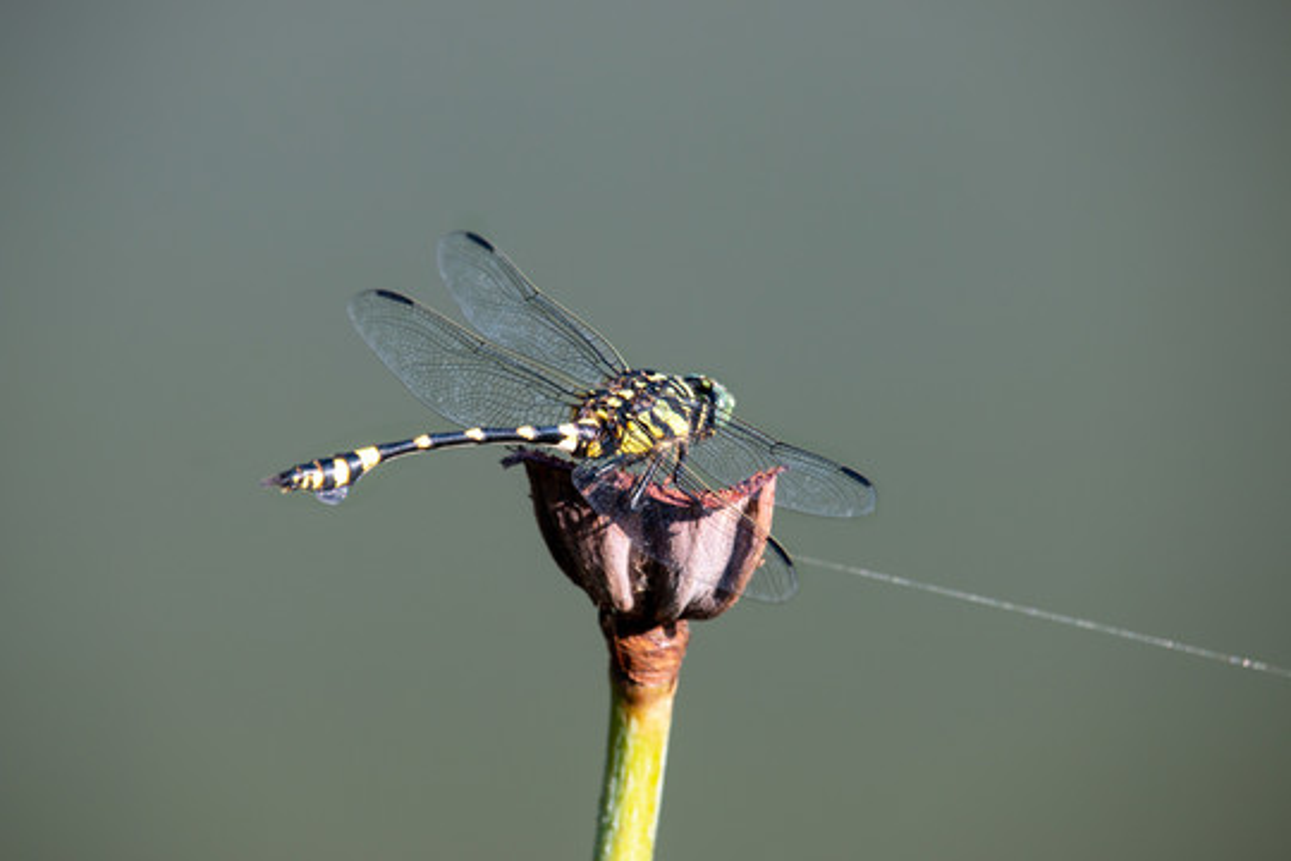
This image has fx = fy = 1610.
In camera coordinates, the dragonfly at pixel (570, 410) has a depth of 244 mm.
